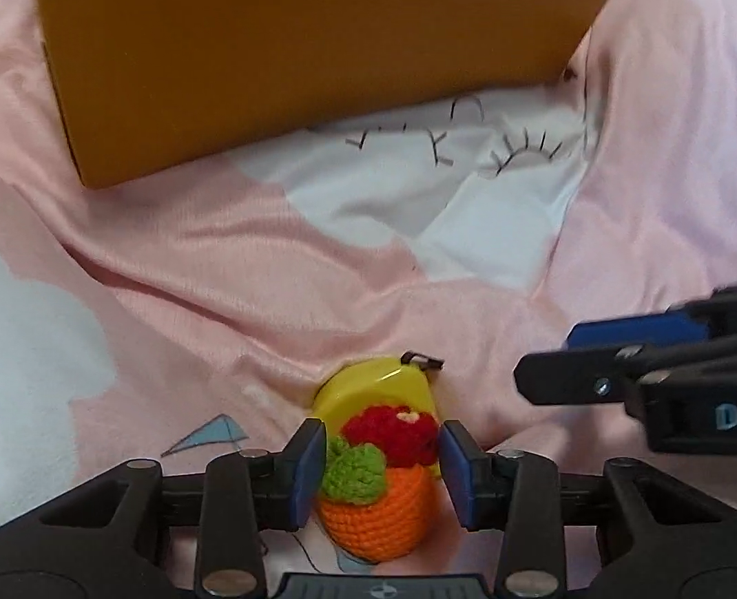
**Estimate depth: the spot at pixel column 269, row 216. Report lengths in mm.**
218 millimeters

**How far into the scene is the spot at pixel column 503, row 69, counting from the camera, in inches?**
10.6 inches

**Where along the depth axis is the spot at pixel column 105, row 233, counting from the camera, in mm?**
195 millimeters

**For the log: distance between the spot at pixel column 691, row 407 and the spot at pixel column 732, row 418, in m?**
0.011 meters

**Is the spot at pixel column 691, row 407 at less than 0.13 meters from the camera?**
Yes

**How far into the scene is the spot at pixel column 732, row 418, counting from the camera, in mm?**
91 millimeters

